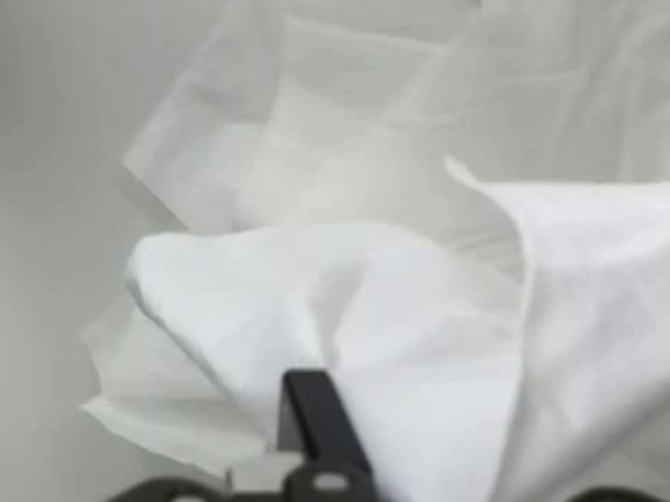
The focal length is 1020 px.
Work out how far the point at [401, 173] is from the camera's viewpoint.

Looks like 41.3 cm.

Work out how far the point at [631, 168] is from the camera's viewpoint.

Looks like 39.4 cm.

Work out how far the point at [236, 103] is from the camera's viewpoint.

Looks like 44.1 cm.

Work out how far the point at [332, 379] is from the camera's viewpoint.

Looks like 16.3 cm.

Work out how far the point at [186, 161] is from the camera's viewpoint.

Looks like 45.2 cm.

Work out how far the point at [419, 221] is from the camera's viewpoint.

Looks like 41.1 cm.

